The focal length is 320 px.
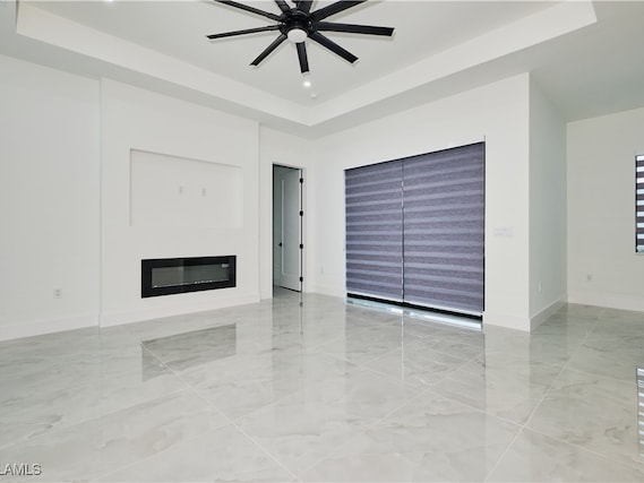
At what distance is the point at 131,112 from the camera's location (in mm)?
4546

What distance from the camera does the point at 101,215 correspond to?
4.33 metres

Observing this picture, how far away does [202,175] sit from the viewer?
213 inches

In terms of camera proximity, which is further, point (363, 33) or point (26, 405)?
point (363, 33)

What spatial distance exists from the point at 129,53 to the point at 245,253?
3.30 meters

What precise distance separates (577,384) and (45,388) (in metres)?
4.26

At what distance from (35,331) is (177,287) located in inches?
66.2

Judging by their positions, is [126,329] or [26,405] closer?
[26,405]

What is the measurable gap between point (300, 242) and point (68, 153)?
13.8 ft

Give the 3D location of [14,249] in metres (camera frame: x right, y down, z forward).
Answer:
(-3.70, 0.09, 3.85)

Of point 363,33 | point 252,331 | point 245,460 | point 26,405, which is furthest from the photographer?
point 252,331

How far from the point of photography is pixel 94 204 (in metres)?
4.41

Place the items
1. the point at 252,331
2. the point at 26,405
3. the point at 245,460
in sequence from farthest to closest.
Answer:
the point at 252,331, the point at 26,405, the point at 245,460

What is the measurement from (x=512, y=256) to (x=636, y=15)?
267 cm

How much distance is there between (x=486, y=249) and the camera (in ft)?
14.4

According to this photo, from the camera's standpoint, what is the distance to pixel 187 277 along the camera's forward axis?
5099 mm

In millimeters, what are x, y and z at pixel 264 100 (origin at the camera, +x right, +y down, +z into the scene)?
(-974, -2396, 5377)

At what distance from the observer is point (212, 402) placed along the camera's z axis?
2303 millimetres

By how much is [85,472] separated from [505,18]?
5.23 m

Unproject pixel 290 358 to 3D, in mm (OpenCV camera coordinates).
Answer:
(-311, 1153, 3140)

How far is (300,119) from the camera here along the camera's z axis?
5.90 m

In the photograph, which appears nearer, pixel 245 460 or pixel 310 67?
pixel 245 460

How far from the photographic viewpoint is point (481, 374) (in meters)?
2.73
